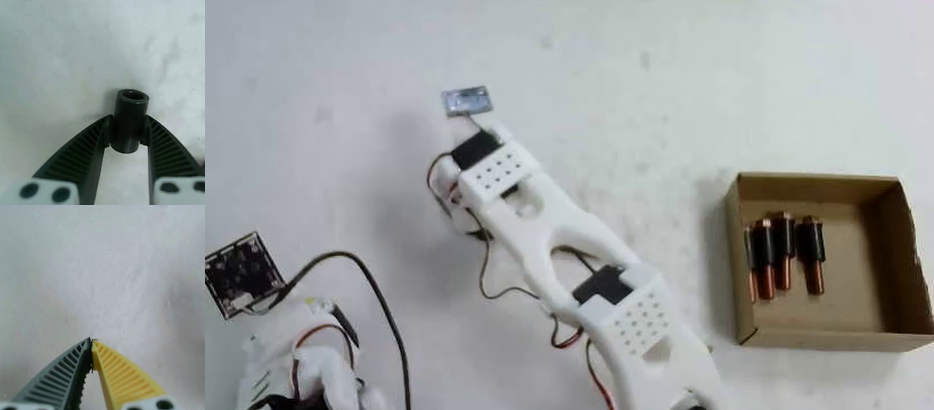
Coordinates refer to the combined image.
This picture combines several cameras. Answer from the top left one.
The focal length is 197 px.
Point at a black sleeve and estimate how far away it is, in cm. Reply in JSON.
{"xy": [130, 111], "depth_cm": 12.2}
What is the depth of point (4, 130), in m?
0.159
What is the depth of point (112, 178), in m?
0.166
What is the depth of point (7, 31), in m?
0.132
